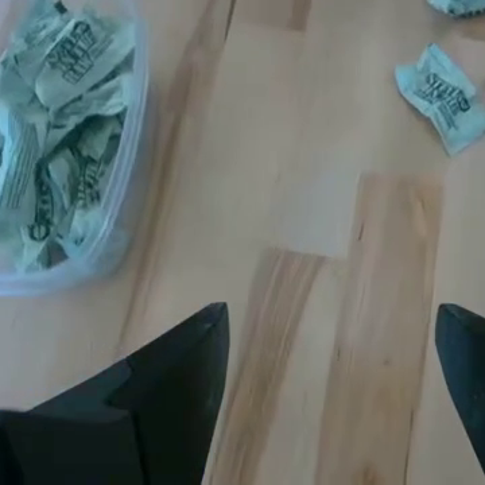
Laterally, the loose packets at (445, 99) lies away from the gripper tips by 6.9 centimeters right.
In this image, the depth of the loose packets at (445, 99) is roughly 23.0 centimeters.
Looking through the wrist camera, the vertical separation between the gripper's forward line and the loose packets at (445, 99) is 5.0 centimeters up.
